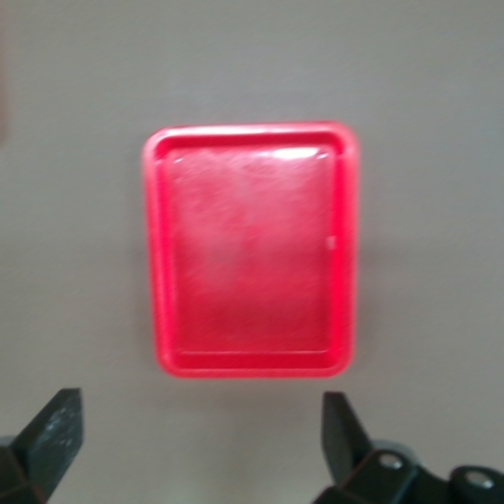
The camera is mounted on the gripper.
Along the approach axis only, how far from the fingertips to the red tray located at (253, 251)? approximately 396 millimetres
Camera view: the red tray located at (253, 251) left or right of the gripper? right
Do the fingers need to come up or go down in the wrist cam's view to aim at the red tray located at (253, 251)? up
